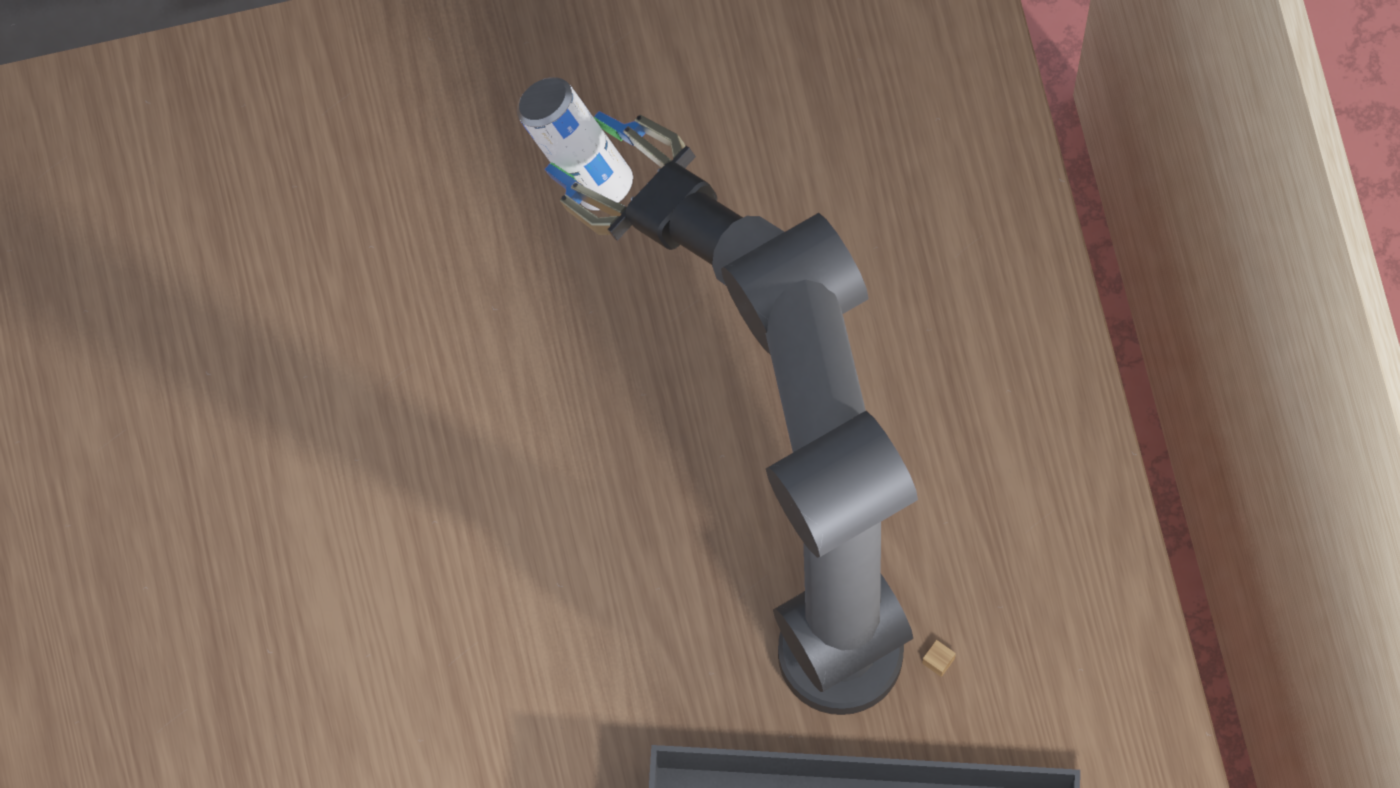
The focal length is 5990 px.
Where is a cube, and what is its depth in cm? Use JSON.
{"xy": [939, 658], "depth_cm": 537.3}
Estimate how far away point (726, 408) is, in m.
5.458
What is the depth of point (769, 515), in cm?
543.1
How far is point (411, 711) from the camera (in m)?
5.382
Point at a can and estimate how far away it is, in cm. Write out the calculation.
Position in the image: (573, 138)
Edges: (550, 161), (599, 126)
Apparent size = √((599 - 550)² + (161 - 126)²) = 60 px
Physical size ≈ 5.3 cm
Distance = focal length × physical size / apparent size = 5990 × 5.3 / 60 = 529.1 cm
